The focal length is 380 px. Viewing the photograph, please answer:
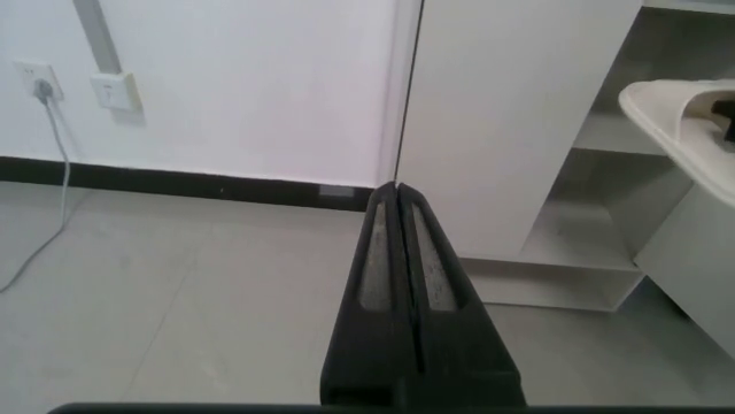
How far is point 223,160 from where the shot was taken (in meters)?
0.566

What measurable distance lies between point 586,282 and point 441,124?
1.215 ft

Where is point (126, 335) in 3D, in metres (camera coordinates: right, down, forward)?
(-0.280, 0.146, 0.435)

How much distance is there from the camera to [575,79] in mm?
310

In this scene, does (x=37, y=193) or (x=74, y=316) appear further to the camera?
(x=37, y=193)

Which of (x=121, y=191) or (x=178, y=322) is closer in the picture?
(x=178, y=322)

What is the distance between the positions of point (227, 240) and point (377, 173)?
244 mm

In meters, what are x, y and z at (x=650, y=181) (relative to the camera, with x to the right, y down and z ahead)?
(0.343, -0.036, 0.440)

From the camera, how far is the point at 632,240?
46.2cm

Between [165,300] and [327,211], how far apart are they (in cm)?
25.8

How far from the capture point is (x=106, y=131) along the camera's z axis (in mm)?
541

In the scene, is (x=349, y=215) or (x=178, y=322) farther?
(x=349, y=215)

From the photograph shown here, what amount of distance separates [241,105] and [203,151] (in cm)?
10.1

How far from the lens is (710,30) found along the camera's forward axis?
0.380 m

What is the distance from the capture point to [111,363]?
0.412 metres

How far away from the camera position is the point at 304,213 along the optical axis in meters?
0.594

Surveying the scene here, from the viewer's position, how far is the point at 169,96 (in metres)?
0.508

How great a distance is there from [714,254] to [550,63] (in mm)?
277

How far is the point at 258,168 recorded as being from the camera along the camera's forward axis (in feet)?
1.881

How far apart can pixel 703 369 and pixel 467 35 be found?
0.522 m

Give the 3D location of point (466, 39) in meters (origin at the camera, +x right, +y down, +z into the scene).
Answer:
(0.080, -0.134, 0.290)
